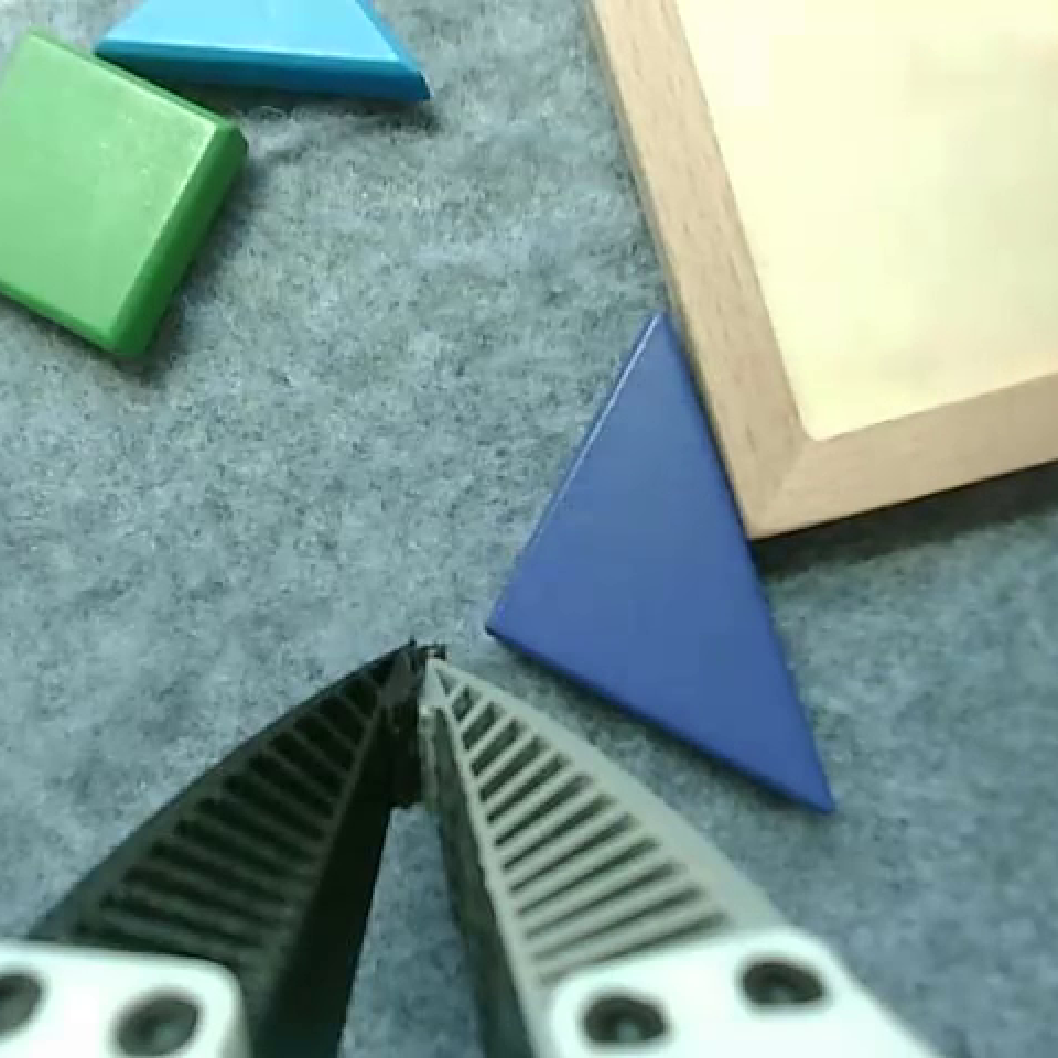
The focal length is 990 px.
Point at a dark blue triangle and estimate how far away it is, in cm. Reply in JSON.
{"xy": [662, 583], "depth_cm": 12.3}
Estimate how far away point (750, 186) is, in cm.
13.1
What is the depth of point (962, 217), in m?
0.127
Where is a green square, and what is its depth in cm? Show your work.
Location: (80, 186)
Edge pixels: (23, 303), (141, 79)
Span in pixels = sqrt((141 - 23)**2 + (303 - 79)**2) = 253 px
True span ~ 3.4 cm
Depth = focal length * true span / span in pixels = 990 * 3.4 / 253 = 13.3 cm
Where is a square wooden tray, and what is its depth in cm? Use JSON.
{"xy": [710, 245], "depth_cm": 13.1}
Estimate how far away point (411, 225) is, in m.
0.140
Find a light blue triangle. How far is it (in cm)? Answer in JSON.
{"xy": [265, 45], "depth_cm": 13.5}
